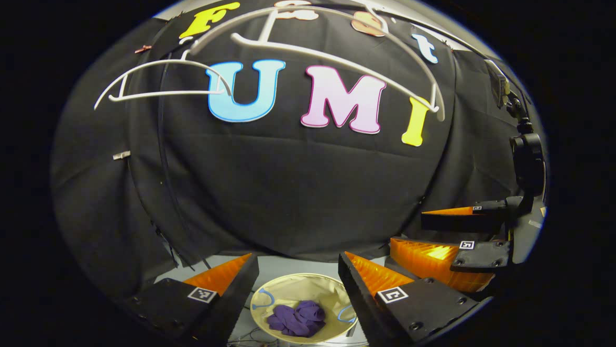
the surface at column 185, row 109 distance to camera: 47.8 centimetres
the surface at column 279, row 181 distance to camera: 62.5 centimetres
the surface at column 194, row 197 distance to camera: 62.3 centimetres
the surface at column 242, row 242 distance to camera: 76.9 centimetres
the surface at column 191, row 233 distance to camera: 66.2 centimetres
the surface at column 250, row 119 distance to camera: 52.8 centimetres
